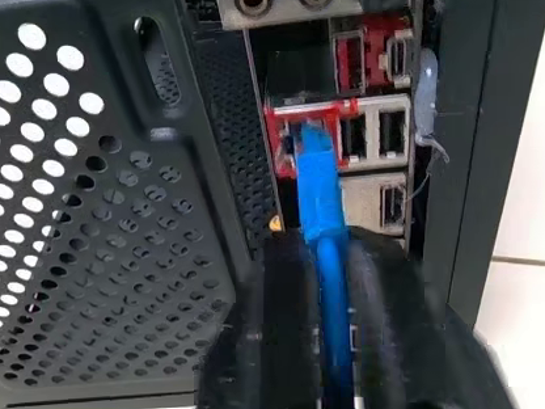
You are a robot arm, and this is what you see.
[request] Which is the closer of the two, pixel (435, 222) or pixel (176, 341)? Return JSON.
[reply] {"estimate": "pixel (435, 222)"}
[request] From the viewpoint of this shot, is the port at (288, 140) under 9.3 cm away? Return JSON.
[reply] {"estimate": false}
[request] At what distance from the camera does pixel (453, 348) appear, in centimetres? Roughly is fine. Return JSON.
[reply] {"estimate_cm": 7}
